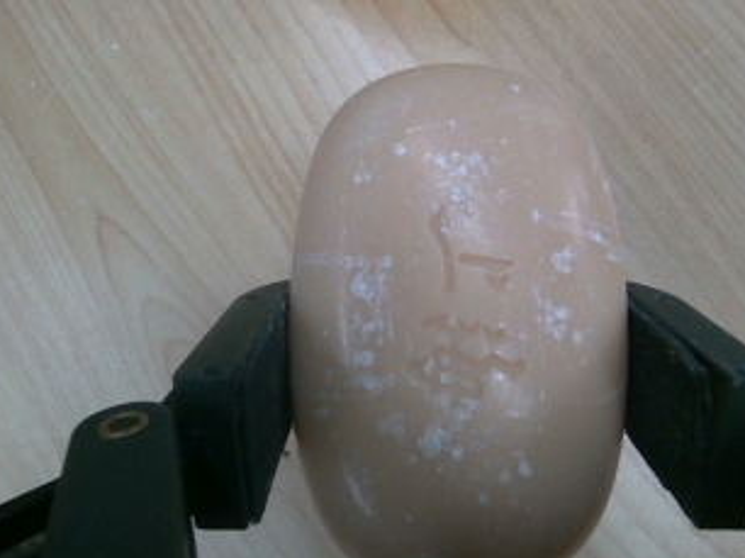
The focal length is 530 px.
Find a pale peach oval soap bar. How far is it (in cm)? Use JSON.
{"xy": [458, 298], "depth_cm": 7.6}
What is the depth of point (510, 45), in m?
0.170
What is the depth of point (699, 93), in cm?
16.6
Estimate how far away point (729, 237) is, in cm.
15.9
